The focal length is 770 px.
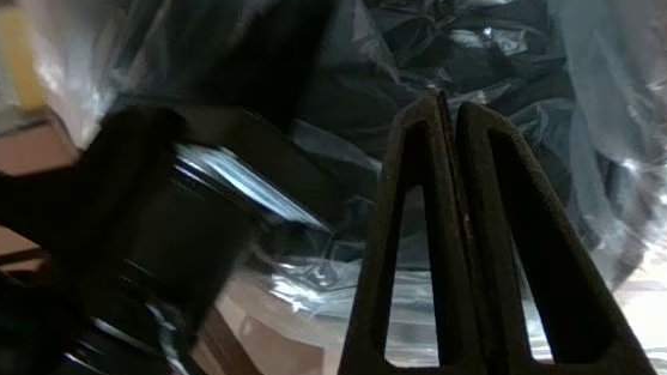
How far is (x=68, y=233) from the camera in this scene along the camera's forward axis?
0.26 m

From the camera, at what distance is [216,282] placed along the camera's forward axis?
0.26m

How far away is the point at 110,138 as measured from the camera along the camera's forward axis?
0.27 metres

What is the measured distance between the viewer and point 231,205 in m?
0.27

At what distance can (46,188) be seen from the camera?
0.853 feet

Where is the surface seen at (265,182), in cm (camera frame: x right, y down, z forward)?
(-2.2, -0.2, 25.6)

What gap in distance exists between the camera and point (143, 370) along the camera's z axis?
0.25m

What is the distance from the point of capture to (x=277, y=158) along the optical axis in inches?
10.15

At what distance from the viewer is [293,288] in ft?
1.00

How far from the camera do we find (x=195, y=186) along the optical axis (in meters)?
0.26
